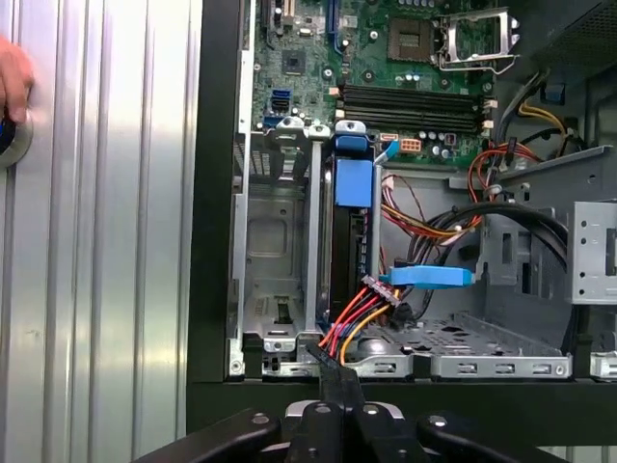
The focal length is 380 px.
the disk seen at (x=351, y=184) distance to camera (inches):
8.5
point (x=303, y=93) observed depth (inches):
14.0
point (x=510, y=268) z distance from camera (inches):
12.9
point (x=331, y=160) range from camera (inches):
8.7
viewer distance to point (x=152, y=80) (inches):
14.2
